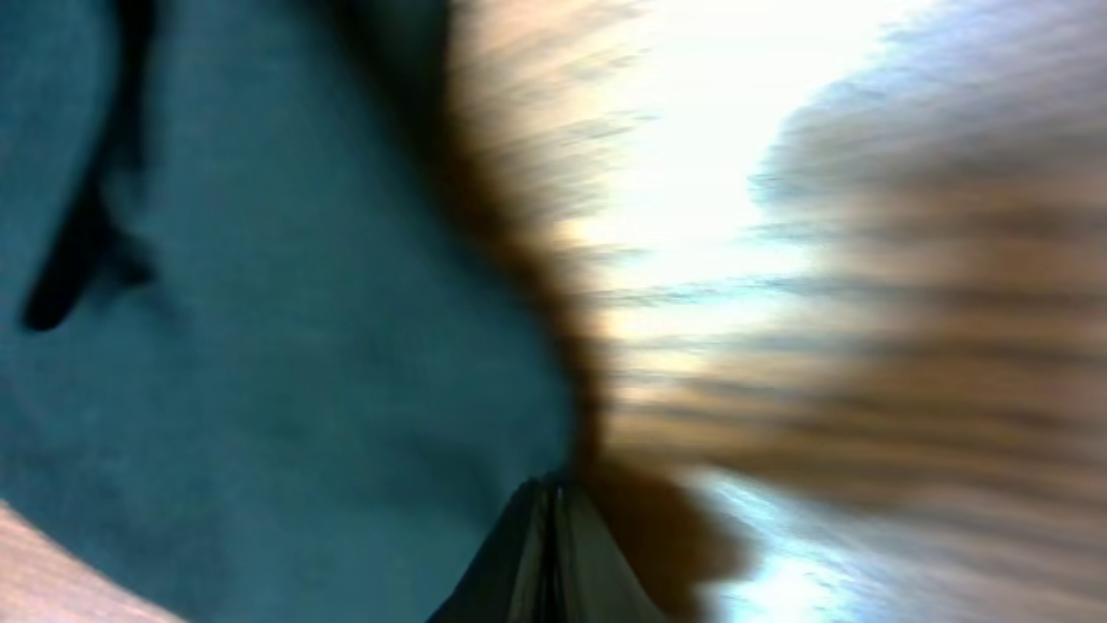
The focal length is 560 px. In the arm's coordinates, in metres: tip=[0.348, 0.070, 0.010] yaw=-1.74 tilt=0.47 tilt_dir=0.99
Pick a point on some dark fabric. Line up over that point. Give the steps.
Dark fabric: at (286, 391)
Going straight down, the gripper lands at: (588, 463)
Offset right in the picture ≈ -0.074 m
Offset up in the picture ≈ 0.006 m
Picture right, in the arm's axes = (cos(yaw), sin(yaw)) = (cos(-1.74), sin(-1.74)) = (-0.168, -0.986)
Picture up, in the arm's axes = (-sin(yaw), cos(yaw)) = (0.986, -0.168)
Move = offset right × picture right + offset up × picture up = -0.074 × (-0.168, -0.986) + 0.006 × (0.986, -0.168) = (0.018, 0.072) m
Goal = tip + move = (0.348, 0.070) + (0.018, 0.072) = (0.366, 0.142) m
Length of the move = √(0.018² + 0.072²) = 0.074 m
Lined up before moving (within 0.02 m)? 0.074 ≥ 0.02, so no
